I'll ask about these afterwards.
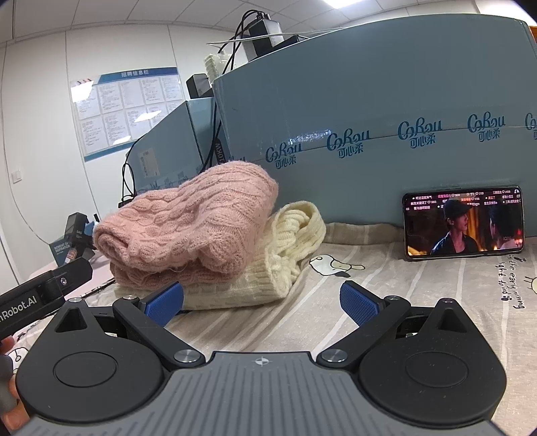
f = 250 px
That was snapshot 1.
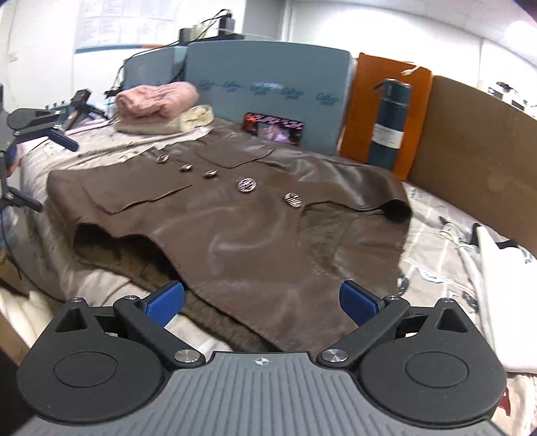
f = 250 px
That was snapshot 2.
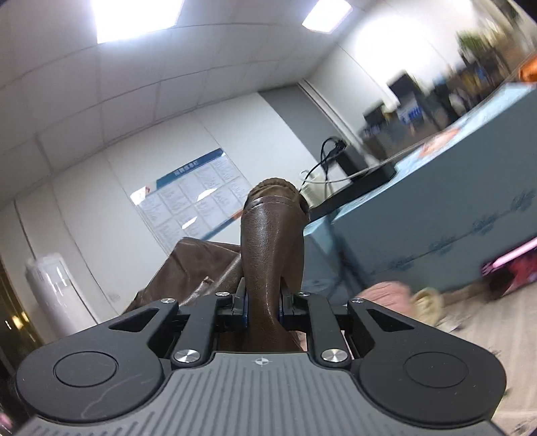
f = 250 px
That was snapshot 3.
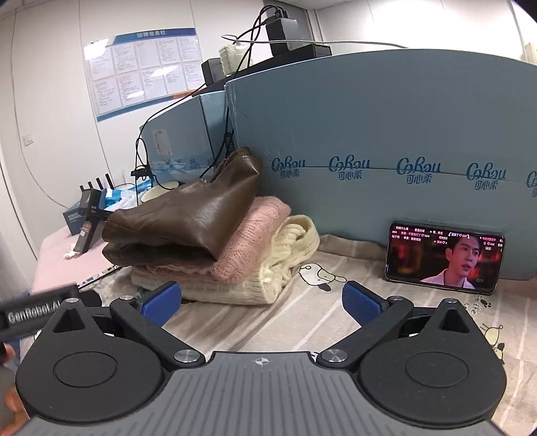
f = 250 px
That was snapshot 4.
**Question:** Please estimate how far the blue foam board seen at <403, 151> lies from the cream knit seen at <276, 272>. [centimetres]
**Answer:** ~20.7 cm

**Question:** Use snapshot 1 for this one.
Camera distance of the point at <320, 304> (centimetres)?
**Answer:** ~21.4 cm

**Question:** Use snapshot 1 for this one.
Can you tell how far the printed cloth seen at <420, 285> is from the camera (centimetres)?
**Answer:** ~19.2 cm

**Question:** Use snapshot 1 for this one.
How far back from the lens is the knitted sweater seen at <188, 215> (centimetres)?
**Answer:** ~25.7 cm

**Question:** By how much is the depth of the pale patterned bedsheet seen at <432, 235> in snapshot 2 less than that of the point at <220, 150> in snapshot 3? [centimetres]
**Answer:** 249.3 cm

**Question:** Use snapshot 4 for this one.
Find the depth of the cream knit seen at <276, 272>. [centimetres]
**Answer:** ~29.6 cm

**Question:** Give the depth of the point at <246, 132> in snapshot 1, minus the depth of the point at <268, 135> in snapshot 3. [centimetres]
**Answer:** -285.7 cm

